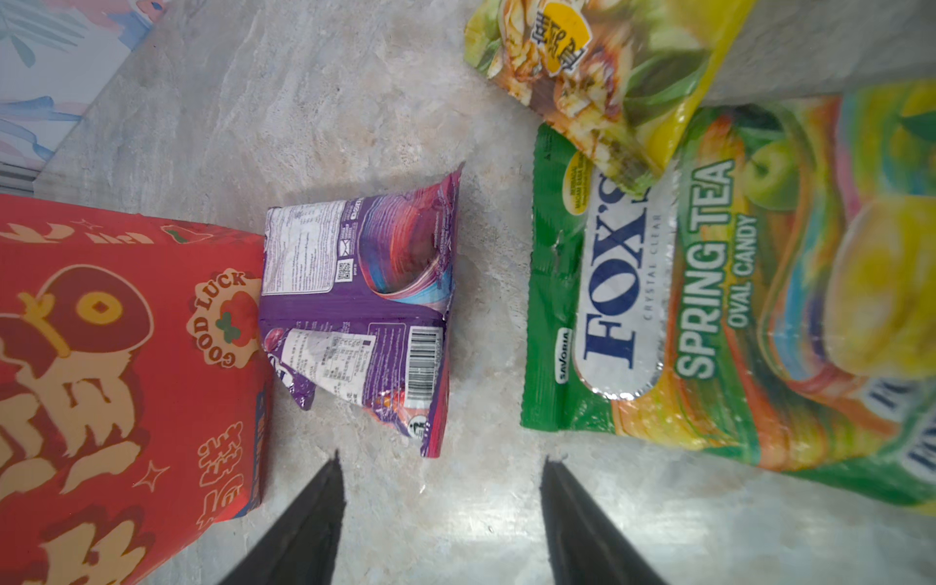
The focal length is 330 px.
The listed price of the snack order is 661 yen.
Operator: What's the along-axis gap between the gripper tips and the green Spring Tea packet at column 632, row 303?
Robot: approximately 4.9 centimeters
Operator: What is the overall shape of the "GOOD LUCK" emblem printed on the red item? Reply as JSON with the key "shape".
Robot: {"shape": "round"}
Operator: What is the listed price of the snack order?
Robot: 661 yen
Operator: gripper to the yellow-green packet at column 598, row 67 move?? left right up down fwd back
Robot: 5.8 centimeters to the right; 10.3 centimeters up; 7.7 centimeters forward
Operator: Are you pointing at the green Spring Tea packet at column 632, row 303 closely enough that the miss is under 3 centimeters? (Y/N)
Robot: N
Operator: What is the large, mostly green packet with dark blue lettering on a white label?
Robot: It is a bag of Fox's oval candy.
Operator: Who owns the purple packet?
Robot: The photo doesn't show who owns the purple packet, so I can't tell.
